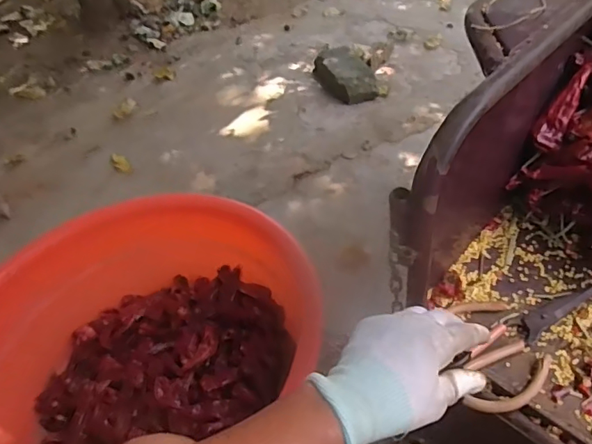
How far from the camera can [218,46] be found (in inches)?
65.05

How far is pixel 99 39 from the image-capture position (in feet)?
5.610

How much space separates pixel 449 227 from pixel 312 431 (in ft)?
0.951

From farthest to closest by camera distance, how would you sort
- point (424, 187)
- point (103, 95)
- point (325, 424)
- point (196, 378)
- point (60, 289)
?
point (103, 95)
point (60, 289)
point (196, 378)
point (424, 187)
point (325, 424)

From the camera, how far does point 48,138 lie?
4.855 ft

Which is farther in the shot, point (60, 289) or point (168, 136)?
point (168, 136)

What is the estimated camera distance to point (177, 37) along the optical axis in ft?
5.699

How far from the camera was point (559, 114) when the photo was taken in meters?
0.505

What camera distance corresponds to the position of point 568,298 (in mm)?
483

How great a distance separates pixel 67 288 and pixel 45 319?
2.42 inches

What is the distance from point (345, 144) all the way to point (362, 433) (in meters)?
1.009

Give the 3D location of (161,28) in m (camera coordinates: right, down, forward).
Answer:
(-0.440, -0.651, 1.773)

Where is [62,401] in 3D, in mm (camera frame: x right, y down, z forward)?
(-381, 298, 901)

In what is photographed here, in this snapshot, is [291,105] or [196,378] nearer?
[196,378]

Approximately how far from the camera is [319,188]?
1.210 meters

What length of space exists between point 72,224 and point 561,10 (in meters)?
0.837

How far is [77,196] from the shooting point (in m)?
1.320

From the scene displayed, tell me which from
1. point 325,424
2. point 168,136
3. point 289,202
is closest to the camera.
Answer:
point 325,424

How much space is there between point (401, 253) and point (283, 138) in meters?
0.929

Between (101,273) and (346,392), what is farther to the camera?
(101,273)

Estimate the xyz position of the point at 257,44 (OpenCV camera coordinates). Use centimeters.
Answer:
(-11.2, -54.5, 159.0)

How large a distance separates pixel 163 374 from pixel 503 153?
63.0cm

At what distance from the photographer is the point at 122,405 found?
85.6cm
